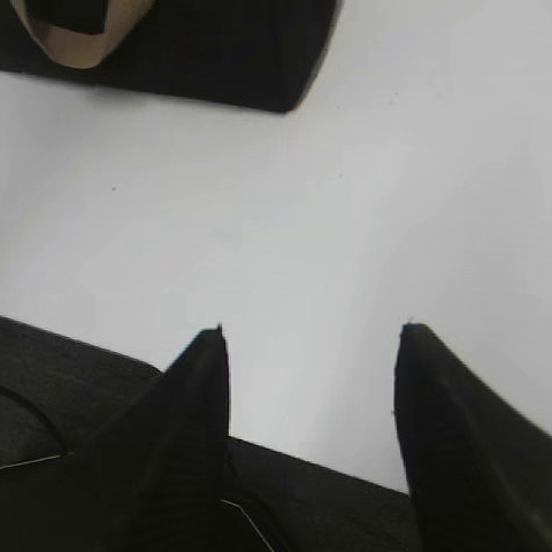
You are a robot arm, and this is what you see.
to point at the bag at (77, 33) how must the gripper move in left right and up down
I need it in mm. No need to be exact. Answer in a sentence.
I'd say 138mm to the left and 53mm up.
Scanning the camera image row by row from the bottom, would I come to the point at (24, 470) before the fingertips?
Yes.
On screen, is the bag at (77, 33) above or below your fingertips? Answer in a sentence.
The bag at (77, 33) appears above the fingertips in the image.
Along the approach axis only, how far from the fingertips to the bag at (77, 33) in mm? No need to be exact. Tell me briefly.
275mm ahead.
